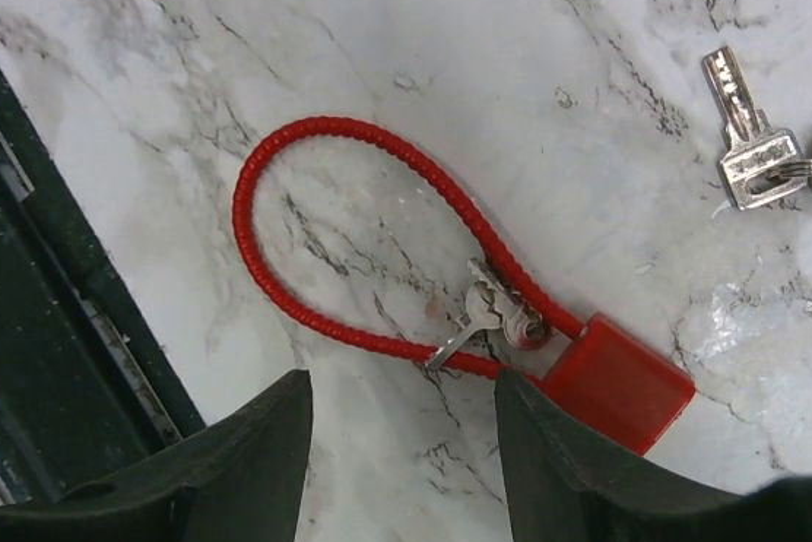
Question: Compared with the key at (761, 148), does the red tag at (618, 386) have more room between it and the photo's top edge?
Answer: yes

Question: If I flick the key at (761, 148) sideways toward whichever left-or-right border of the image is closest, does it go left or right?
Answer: right

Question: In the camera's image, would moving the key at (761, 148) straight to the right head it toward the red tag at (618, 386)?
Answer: no

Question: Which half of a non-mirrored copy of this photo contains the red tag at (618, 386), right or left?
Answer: right

